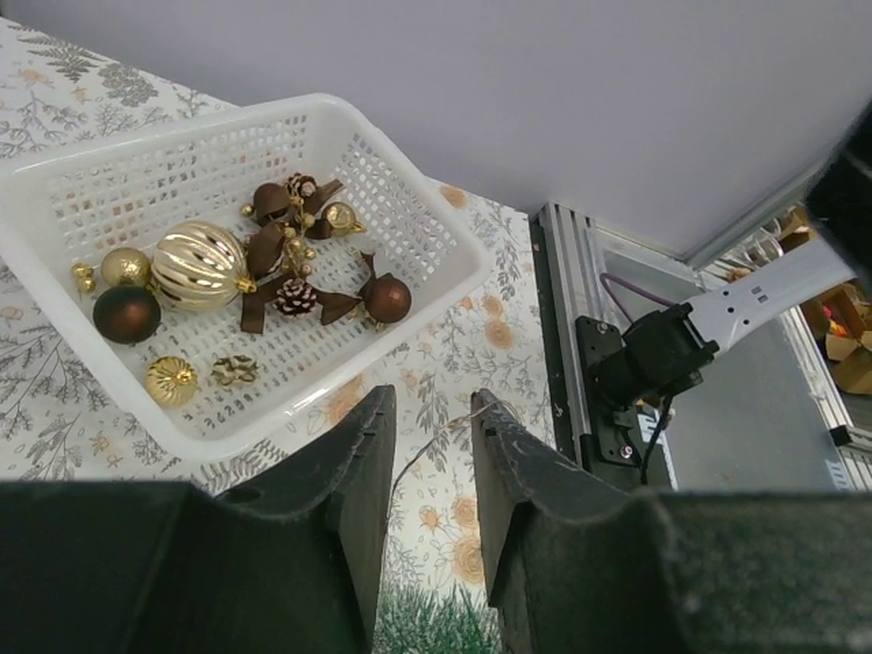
**Turn this photo upside down. Is the gripper then to the right or left of the matte brown bauble seen at (x=126, y=309)? Answer in JSON.**
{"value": "left"}

**Suppose the glittery gold bauble seen at (x=170, y=378) gets nudged to the right in the picture; would it end up more centred? Answer in JSON.**
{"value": "yes"}

**From the camera's view, which side of the glittery gold bauble seen at (x=170, y=378), right or left, is farther from the gripper? Answer in JSON.**
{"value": "left"}

